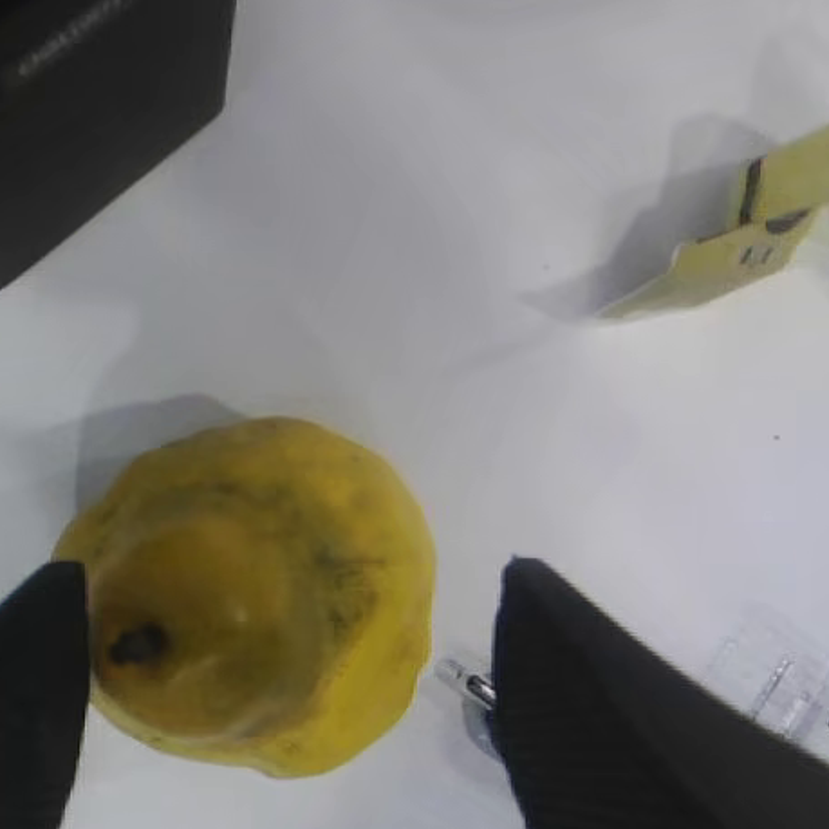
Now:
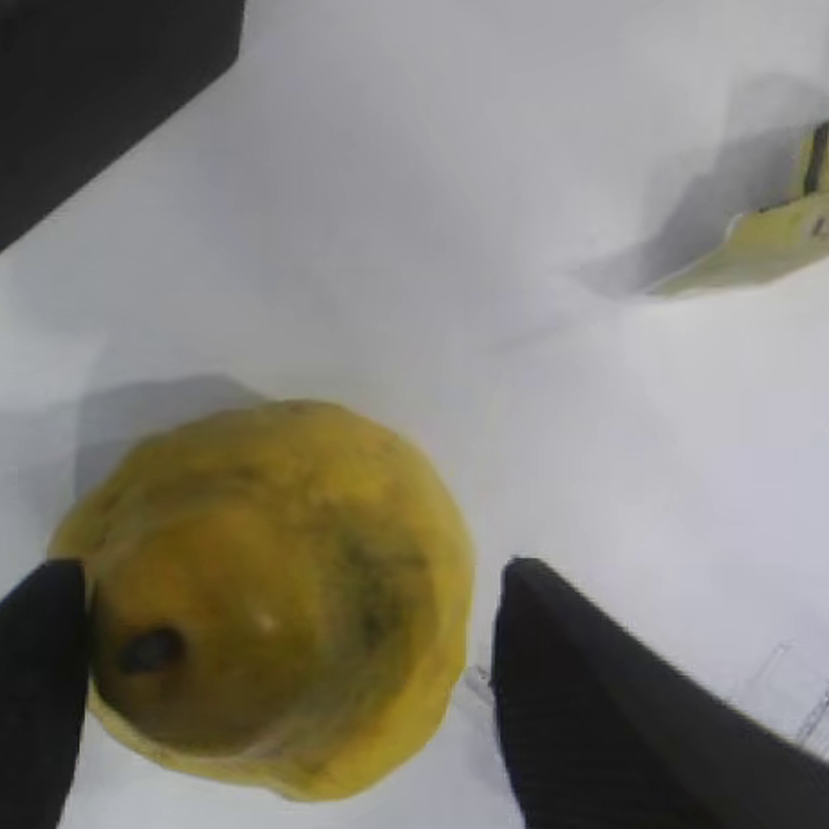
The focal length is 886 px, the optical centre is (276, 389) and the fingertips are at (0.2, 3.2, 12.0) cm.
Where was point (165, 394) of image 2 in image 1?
[156, 414]
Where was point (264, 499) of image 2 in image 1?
[241, 509]
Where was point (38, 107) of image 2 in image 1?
[45, 159]
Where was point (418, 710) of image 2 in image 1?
[383, 695]
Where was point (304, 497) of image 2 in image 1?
[277, 506]
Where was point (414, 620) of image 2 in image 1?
[377, 614]
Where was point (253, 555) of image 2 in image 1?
[229, 559]
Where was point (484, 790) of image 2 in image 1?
[458, 773]
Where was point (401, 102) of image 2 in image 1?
[374, 143]
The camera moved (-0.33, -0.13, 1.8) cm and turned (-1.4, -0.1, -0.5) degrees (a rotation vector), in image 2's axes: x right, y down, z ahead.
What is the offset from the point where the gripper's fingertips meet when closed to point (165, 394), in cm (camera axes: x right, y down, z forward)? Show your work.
Match in image 1: (156, 414)
Lens distortion: small
Corrected for the turn = (156, 414) rotated by (1.4, 0.1, 0.5) degrees = (158, 391)
Shift in x = 158 - 165 = -7 px, too small to triangulate
Depth ≈ 18.5 cm
Right of the camera = (x - centre x) × depth / focal length = (165 - 276) × 18.5 / 886 = -2.3 cm
Down from the camera = (y - centre y) × depth / focal length = (394 - 389) × 18.5 / 886 = 0.1 cm
From the fingertips = (right, down, depth) - fingertips = (-2.3, 0.1, 18.5) - (0.2, 3.2, 12.0) = (-2.5, -3.1, 6.5) cm
If I closed now, would that point be between the fingertips? no
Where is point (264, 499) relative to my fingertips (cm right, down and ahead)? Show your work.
Match in image 1: (241, 509)
Lens distortion: small, but there's too little parallax to triangulate reliably
Depth ≈ 12.1 cm
Right of the camera = (x - centre x) × depth / focal length = (264 - 276) × 12.1 / 886 = -0.2 cm
Down from the camera = (y - centre y) × depth / focal length = (499 - 389) × 12.1 / 886 = 1.5 cm
From the fingertips = (right, down, depth) - fingertips = (-0.2, 1.5, 12.1) - (0.2, 3.2, 12.0) = (-0.4, -1.7, 0.1) cm
If I closed now, would that point be between the fingertips? maybe
